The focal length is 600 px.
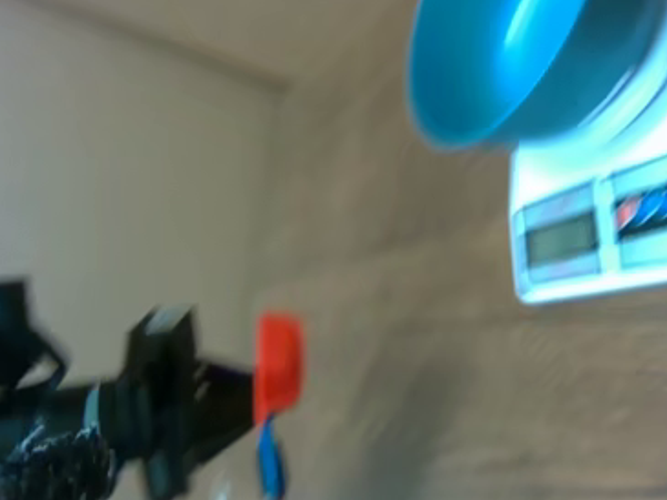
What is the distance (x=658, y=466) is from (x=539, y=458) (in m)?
0.083

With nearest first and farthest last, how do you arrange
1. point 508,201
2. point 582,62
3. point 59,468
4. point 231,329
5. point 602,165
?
point 59,468, point 582,62, point 602,165, point 508,201, point 231,329

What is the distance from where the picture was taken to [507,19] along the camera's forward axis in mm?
381

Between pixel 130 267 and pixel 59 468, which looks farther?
pixel 130 267

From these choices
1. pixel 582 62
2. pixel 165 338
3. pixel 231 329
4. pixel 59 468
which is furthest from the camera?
pixel 231 329

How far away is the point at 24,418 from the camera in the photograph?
0.355 m

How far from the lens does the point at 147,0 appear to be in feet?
2.946

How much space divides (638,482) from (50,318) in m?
0.802

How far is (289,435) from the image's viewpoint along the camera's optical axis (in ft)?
2.397

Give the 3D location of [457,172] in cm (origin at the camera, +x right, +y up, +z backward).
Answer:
(10.6, 6.6, -49.5)

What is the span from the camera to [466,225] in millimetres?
468

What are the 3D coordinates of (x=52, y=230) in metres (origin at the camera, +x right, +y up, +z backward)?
(-0.396, 0.027, -0.889)

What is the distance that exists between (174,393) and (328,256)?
378 mm

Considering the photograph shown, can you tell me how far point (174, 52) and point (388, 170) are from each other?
1.803ft

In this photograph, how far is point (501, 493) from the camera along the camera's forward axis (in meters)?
0.373

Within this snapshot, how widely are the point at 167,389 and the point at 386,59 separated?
46.7 centimetres

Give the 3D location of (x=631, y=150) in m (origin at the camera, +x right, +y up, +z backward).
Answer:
(0.157, 0.053, -0.298)

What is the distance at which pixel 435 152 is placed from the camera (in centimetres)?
53.5

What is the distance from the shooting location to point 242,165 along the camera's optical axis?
41.10 inches

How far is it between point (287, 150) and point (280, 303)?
0.270 meters

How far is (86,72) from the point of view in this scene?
36.91 inches

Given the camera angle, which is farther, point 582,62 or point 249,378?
point 249,378

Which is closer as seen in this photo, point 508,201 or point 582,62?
point 582,62
